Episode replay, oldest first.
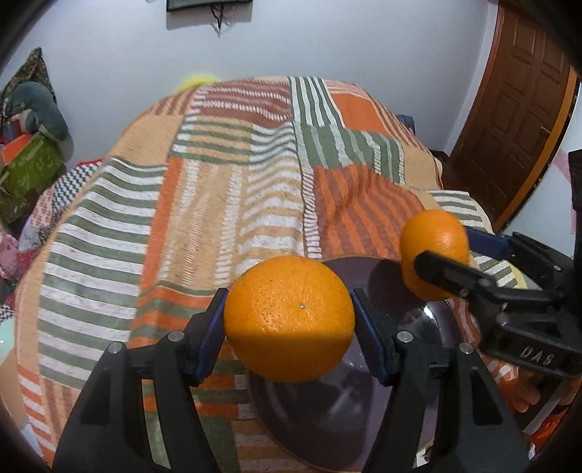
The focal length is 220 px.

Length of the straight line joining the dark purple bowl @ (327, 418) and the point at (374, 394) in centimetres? 4 cm
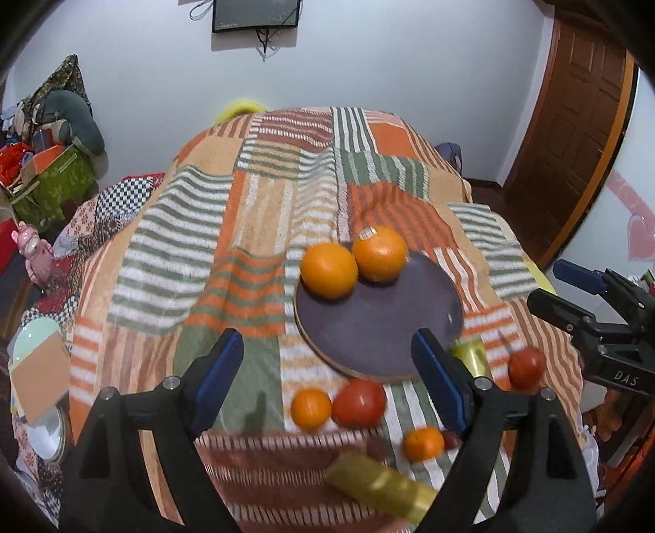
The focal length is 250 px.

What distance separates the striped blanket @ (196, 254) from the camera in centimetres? 30 cm
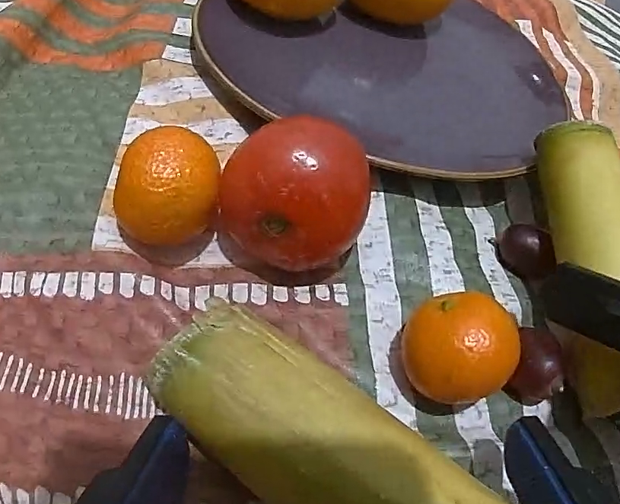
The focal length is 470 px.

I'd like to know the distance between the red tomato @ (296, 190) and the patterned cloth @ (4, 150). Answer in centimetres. 12 cm
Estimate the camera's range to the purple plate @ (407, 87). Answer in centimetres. 21 cm
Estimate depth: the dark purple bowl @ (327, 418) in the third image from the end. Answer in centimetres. 12 cm
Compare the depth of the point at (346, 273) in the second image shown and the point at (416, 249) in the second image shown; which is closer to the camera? the point at (346, 273) in the second image shown
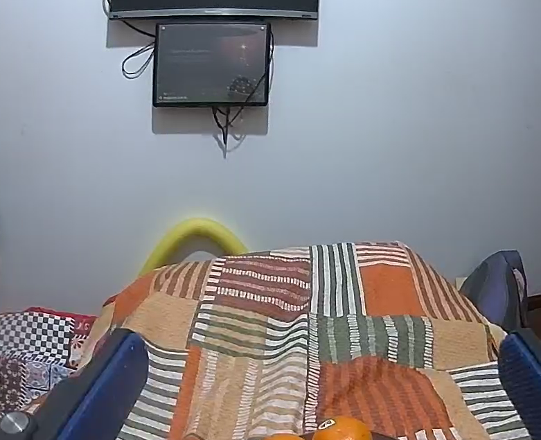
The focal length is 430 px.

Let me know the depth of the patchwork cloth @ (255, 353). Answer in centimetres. 66 cm
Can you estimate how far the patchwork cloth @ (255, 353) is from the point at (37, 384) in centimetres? 53 cm
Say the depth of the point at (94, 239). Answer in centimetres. 153 cm
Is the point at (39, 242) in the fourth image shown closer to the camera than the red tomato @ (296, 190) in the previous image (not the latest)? no
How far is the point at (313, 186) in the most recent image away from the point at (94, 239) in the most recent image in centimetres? 86 cm
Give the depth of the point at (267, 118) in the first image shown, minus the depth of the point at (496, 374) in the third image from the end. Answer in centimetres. 15 cm
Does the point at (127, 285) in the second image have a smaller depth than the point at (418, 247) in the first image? no
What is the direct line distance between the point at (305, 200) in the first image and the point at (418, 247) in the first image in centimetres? 16 cm
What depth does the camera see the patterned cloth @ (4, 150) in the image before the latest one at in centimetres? 15 cm
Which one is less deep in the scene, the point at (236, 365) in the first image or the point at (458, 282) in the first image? the point at (458, 282) in the first image
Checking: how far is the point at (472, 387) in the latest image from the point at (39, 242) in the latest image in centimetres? 155 cm
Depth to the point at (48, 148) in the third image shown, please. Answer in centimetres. 15 cm
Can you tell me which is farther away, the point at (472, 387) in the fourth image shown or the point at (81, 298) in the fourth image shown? the point at (81, 298) in the fourth image shown
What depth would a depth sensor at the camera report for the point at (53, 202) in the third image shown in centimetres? 14 cm
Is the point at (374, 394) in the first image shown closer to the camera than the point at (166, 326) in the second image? yes
